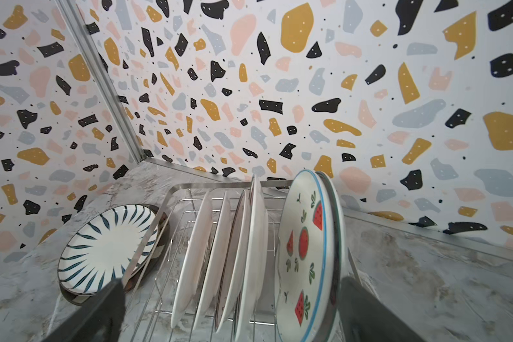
**Robot, how far up or down in your own frame do you need to shift to line up with the dish rack at [149, 341]?
[a] up by 29.3 cm
[b] down by 29.3 cm**
b

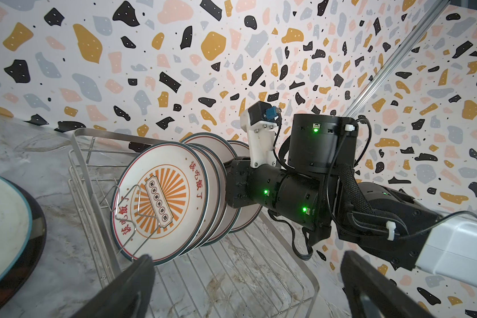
**Robot, how far up or down in your own frame do you need to shift to line up with the dish rack at [242, 277]?
[a] up by 31.7 cm
[b] down by 31.7 cm**
b

